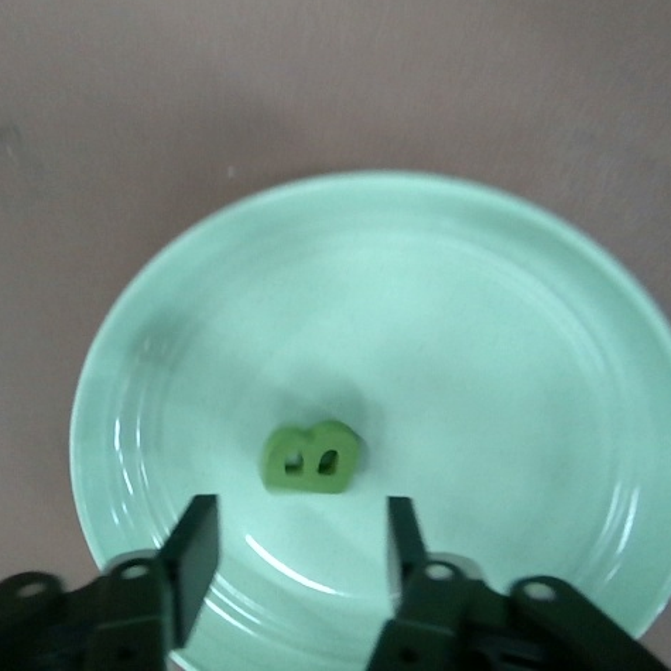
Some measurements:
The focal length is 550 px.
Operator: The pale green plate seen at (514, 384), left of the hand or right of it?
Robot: Right
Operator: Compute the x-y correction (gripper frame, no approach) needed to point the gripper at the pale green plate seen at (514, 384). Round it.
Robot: Right 0.07 m, then up 0.05 m
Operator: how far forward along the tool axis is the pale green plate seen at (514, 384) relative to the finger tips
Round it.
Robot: ~0.02 m
